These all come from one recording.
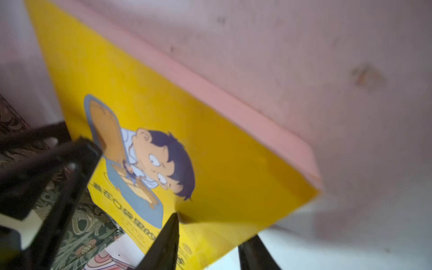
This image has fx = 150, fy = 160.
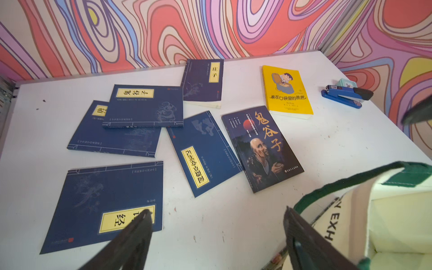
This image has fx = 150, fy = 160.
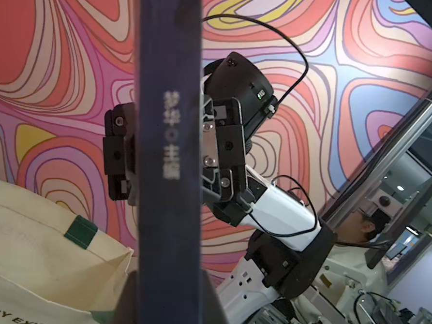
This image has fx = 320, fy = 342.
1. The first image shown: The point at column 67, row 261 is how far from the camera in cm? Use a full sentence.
The camera is 21.0 cm from the point at column 67, row 261.
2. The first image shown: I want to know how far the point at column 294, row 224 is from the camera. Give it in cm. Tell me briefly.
Estimated at 7.9 cm.
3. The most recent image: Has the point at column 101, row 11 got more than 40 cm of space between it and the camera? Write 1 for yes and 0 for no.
1
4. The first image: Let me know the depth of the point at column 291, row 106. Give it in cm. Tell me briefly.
It's roughly 5.4 cm from the lens.
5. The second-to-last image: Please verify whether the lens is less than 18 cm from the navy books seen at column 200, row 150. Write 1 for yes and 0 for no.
0
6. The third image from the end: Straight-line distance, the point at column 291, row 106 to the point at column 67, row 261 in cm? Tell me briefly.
Roughly 32.4 cm.
